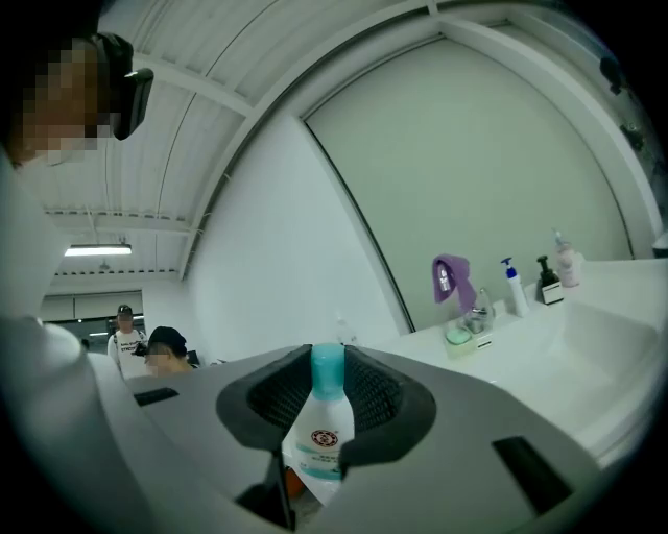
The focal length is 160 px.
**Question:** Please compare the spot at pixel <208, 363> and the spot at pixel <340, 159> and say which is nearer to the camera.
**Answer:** The spot at pixel <340, 159> is nearer the lens.

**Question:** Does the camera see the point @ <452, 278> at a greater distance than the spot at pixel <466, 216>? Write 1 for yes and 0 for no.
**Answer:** 0

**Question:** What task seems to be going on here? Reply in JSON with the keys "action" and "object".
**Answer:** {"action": "gripping", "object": "white bottle with a teal cap"}

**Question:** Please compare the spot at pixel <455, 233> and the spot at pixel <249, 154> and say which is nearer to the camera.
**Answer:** Going with the spot at pixel <455, 233>.

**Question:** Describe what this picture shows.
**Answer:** A gripper with black jaws holds a white bottle with a teal cap near a white sink lined with toiletries, with a few people around the white room.

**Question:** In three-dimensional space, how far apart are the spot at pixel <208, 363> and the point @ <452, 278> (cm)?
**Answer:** Around 405.3 cm, point to point.

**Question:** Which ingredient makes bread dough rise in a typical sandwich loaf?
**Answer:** Yeast

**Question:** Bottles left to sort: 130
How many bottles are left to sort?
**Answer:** 130 bottles

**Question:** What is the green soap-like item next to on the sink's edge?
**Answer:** A clear container

